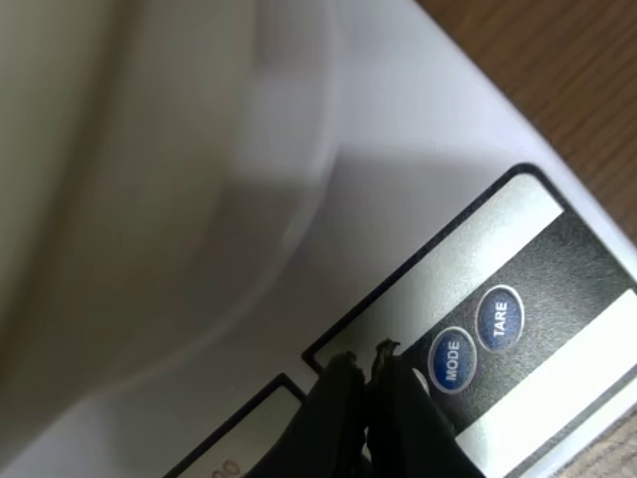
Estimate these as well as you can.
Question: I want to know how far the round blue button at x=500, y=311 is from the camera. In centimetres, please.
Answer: Close to 10.7 cm.

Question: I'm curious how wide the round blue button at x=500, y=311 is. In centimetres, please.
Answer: Roughly 1.1 cm.

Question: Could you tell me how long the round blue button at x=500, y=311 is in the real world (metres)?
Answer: Maybe 0.015 m.

